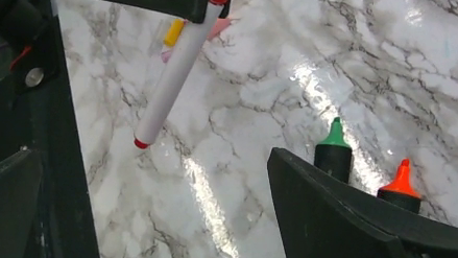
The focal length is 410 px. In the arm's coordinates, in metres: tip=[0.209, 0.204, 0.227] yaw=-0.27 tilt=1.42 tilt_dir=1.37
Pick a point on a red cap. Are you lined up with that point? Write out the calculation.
Red cap: pixel (402, 186)
Spot straight below the gripper: (281, 255)
Error right in the image: about 0.094 m
Error up in the image: about 0.034 m
Image right, in the arm's axes = (cos(yaw), sin(yaw)) = (cos(-0.27), sin(-0.27)) = (0.964, -0.267)
Image up, in the arm's axes = (-sin(yaw), cos(yaw)) = (0.267, 0.964)
Move = error right * image right + error up * image up = 0.094 * (0.964, -0.267) + 0.034 * (0.267, 0.964) = (0.100, 0.008) m
Goal = tip + move = (0.209, 0.204) + (0.100, 0.008) = (0.309, 0.212) m
Distance to move = sqrt(0.100^2 + 0.008^2) = 0.100 m
Lined up (within 0.02 m)? 0.100 >= 0.02, so no
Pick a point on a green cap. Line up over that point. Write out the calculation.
Green cap: pixel (335, 139)
Spot straight below the gripper: (281, 255)
Error right in the image: about 0.057 m
Error up in the image: about 0.079 m
Image right, in the arm's axes = (cos(yaw), sin(yaw)) = (cos(-0.27), sin(-0.27)) = (0.964, -0.267)
Image up, in the arm's axes = (-sin(yaw), cos(yaw)) = (0.267, 0.964)
Move = error right * image right + error up * image up = 0.057 * (0.964, -0.267) + 0.079 * (0.267, 0.964) = (0.076, 0.061) m
Goal = tip + move = (0.209, 0.204) + (0.076, 0.061) = (0.285, 0.265) m
Distance to move = sqrt(0.076^2 + 0.061^2) = 0.097 m
Lined up to begin with (within 0.02 m)? 0.097 >= 0.02, so no
